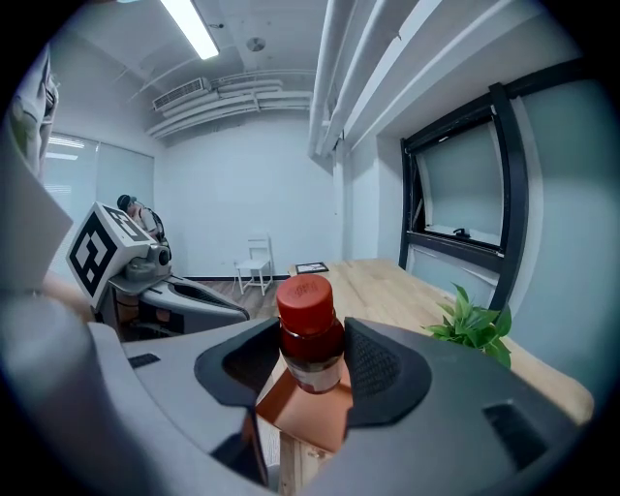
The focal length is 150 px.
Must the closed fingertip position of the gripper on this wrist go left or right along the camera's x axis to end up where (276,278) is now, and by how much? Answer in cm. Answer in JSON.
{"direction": "left", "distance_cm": 59.9}

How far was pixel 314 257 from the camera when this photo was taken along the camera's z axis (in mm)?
2406

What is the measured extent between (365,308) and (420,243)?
0.90 m

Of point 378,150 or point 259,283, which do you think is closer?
point 378,150

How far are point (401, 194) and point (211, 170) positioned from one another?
8.921ft

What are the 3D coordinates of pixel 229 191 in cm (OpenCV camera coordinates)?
(-132.3, -90.8, 208.4)

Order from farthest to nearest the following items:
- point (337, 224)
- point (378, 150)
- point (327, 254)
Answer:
point (327, 254) → point (337, 224) → point (378, 150)

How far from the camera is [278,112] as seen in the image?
183.4 centimetres

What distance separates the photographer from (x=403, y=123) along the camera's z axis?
0.79 m

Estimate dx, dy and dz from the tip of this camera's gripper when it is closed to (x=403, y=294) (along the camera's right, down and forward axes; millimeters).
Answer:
(423, 161, 479)

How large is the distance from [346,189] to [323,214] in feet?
1.86

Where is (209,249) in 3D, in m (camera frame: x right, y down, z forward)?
(-1.789, 0.028, 2.272)

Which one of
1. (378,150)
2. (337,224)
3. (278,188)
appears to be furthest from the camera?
(278,188)

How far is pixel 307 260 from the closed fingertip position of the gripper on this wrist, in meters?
2.31

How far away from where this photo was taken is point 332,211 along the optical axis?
225.0cm

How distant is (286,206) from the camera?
2.20m

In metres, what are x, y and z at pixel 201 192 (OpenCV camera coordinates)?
(-1.870, -0.941, 2.046)

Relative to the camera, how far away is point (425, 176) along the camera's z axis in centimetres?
101.2

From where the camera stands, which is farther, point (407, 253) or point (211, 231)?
point (211, 231)

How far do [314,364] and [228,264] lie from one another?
2713mm

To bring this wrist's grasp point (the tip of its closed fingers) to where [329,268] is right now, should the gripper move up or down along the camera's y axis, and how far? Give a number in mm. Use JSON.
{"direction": "down", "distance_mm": 86}

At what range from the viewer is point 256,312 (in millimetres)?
1647

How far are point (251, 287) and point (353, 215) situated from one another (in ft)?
6.26

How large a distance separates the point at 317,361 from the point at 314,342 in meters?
0.02

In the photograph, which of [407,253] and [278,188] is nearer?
[407,253]

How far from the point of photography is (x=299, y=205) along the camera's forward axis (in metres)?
2.20

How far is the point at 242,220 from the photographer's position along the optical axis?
7.227 feet
